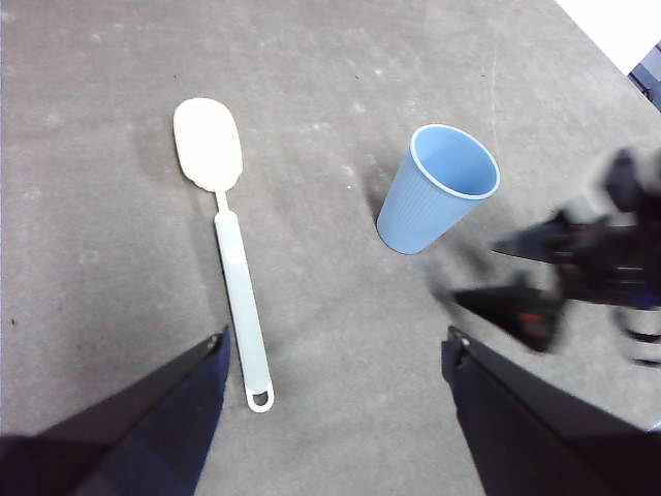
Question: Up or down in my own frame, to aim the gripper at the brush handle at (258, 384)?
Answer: Down.

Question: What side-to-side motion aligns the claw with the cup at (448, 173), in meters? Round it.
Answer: Right 0.10 meters.

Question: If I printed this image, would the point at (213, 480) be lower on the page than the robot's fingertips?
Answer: Yes.

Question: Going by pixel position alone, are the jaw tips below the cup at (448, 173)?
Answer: Yes.

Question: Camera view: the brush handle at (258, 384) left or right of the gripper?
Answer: Left.

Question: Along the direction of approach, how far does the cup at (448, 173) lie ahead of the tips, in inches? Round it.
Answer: 13 inches.

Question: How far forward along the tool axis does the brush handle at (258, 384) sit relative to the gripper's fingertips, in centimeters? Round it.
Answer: 18 centimeters.

